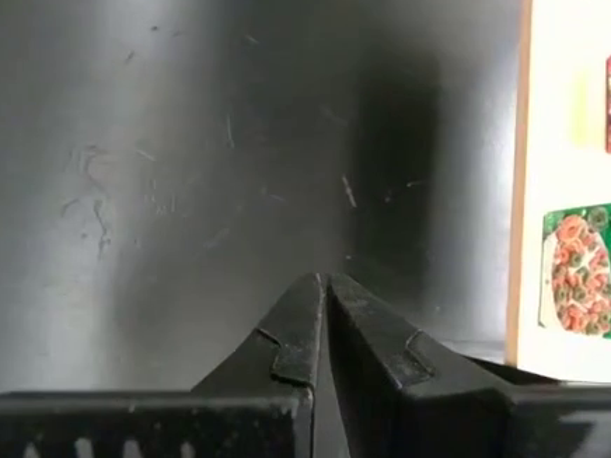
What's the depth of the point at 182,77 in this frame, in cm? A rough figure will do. It's about 37 cm away.
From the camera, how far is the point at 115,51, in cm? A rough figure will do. The depth is 35 cm.
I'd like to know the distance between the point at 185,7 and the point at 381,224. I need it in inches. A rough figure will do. It's about 10 in.
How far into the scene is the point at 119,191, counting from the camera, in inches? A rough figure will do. It's about 14 in away.
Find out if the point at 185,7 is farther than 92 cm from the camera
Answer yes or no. No.
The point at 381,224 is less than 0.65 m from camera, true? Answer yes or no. Yes.
